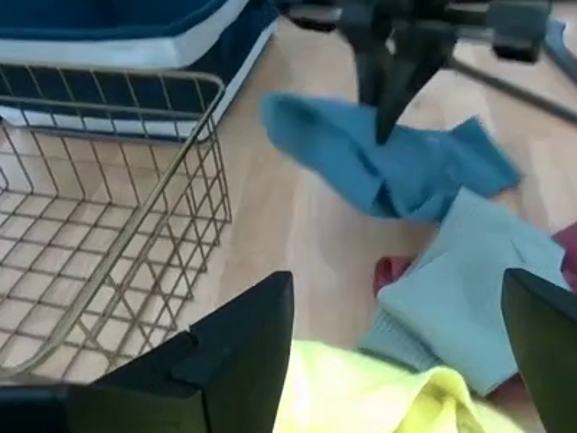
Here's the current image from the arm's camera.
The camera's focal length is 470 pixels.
| measured depth of the point at (x=204, y=44) | 15.8 inches. |
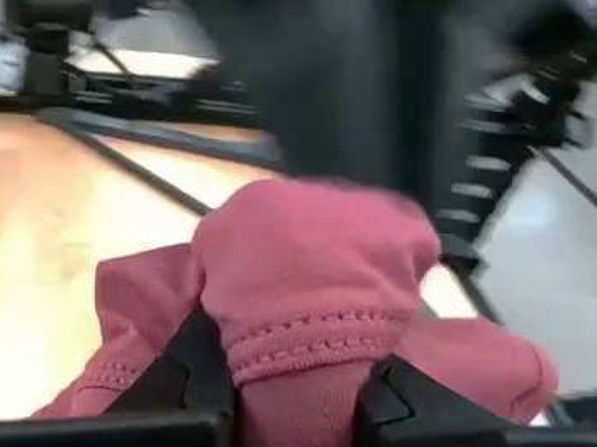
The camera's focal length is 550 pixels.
| measured depth of the point at (x=336, y=185) | 3.8 inches. |
